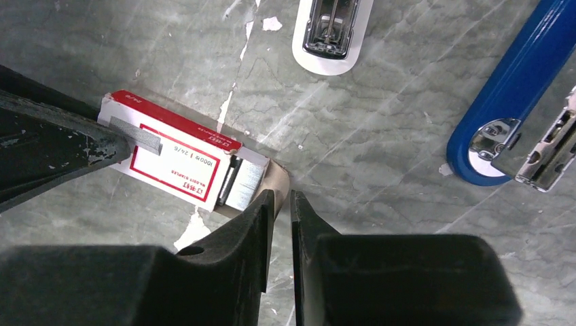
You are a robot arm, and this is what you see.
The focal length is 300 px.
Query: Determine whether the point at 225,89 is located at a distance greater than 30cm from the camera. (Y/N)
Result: N.
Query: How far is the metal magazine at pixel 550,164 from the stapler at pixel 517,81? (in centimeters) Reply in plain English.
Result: About 3.8cm apart.
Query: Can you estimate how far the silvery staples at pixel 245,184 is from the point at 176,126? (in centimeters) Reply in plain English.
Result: Somewhere around 4.4cm.
